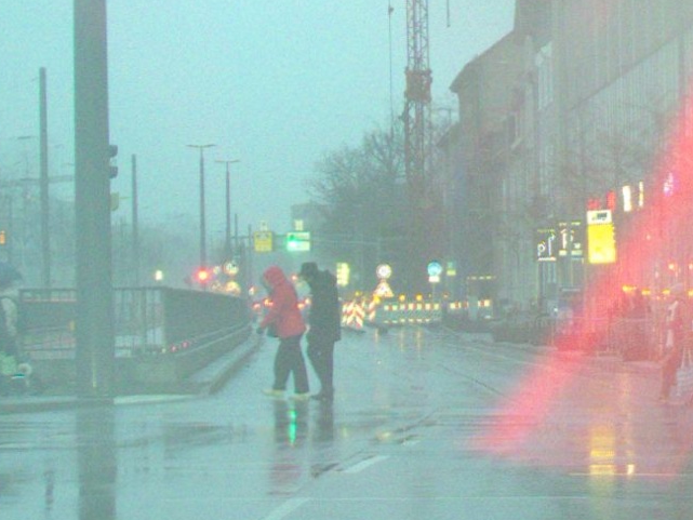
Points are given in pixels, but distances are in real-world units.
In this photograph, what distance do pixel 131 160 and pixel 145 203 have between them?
573mm

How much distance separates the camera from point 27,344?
45887mm

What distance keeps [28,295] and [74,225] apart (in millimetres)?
912

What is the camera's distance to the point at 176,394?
4678cm

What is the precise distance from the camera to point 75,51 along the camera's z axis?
4062 cm

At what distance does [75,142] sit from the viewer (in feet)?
133

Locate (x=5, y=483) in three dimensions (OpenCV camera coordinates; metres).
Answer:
(-3.70, 2.42, 40.47)

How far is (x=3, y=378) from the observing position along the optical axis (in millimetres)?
44797

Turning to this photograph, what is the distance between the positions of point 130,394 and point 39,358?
222 centimetres

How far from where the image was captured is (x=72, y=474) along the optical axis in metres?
40.5

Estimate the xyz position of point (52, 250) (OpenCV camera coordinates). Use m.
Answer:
(-3.20, -0.10, 40.57)

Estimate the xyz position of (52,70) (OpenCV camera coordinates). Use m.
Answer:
(-3.19, -2.03, 40.44)

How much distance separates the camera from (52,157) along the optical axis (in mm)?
40580

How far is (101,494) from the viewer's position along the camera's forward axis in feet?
133

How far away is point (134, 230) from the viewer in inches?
1835

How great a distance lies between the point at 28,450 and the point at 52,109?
23.6 ft

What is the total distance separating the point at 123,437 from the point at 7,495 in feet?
4.64
